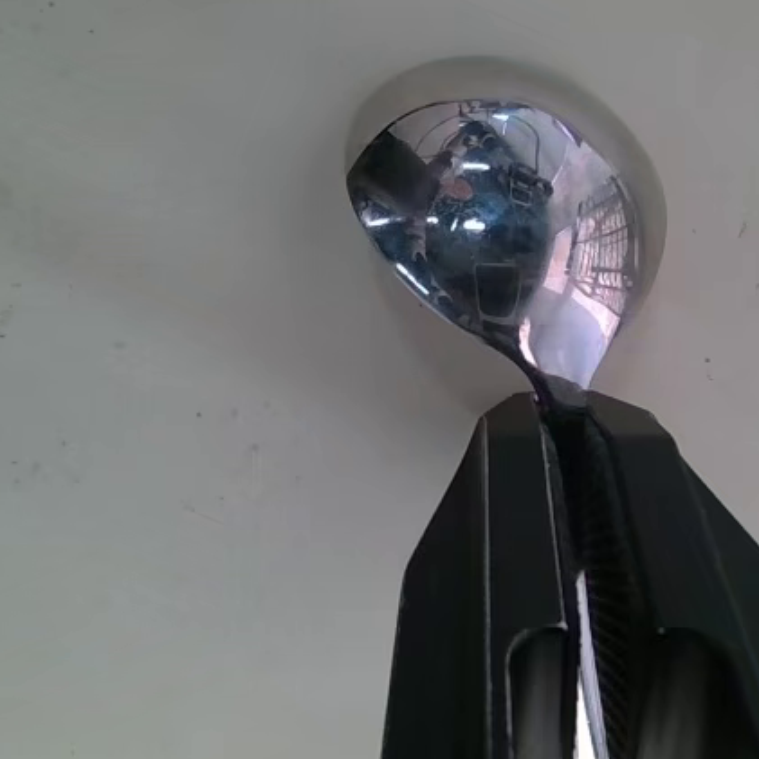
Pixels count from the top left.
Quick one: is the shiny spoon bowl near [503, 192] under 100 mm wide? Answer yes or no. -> Yes.
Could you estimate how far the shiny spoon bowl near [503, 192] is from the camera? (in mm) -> 92 mm.
